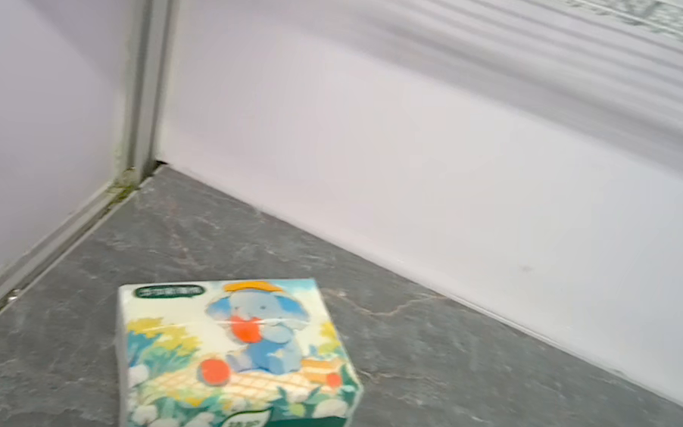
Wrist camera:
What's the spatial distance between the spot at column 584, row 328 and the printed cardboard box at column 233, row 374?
Approximately 14.8 in.
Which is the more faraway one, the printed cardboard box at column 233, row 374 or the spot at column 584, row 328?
The spot at column 584, row 328.
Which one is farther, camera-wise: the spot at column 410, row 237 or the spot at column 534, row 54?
The spot at column 410, row 237.
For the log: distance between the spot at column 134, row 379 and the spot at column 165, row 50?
Approximately 12.6 in.
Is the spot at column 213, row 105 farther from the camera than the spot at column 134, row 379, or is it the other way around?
The spot at column 213, row 105.
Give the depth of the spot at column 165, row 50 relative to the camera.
Approximately 18.6 in.
